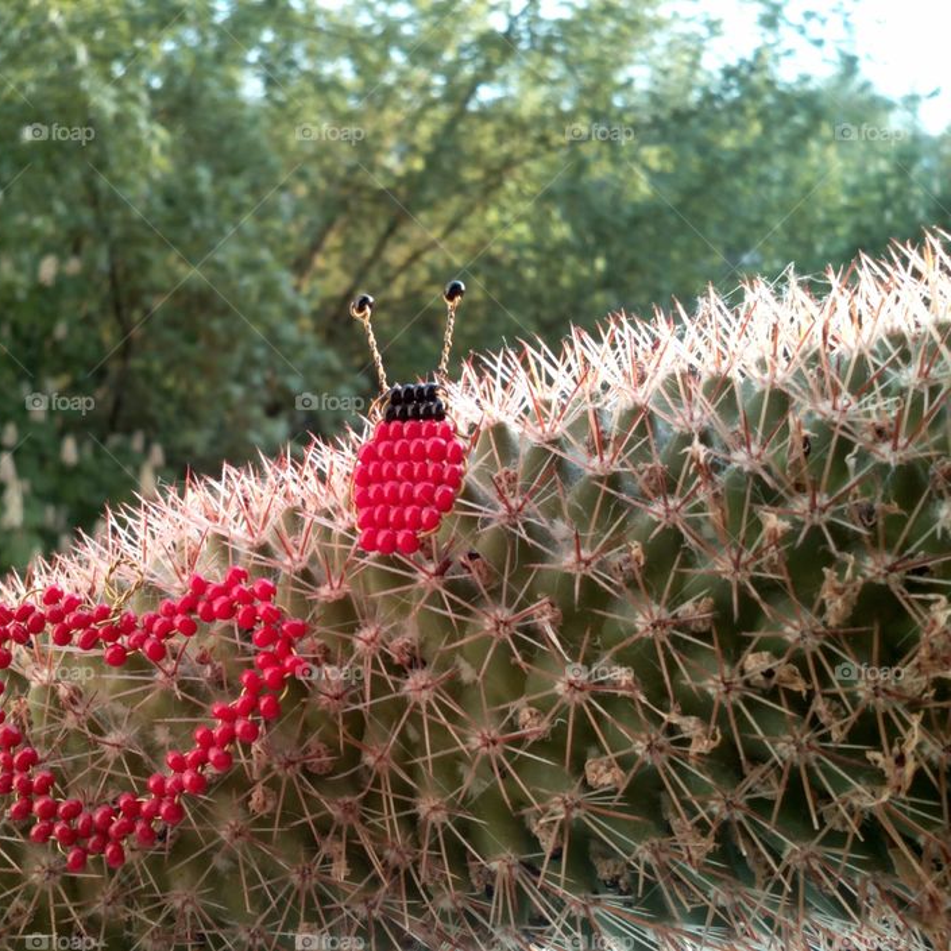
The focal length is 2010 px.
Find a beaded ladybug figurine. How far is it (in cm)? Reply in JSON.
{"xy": [406, 451], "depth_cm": 28.8}
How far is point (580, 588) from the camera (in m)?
0.27
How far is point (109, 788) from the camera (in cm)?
29.5
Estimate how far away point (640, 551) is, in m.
0.27
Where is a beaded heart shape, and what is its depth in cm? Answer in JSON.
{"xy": [116, 653], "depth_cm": 29.3}
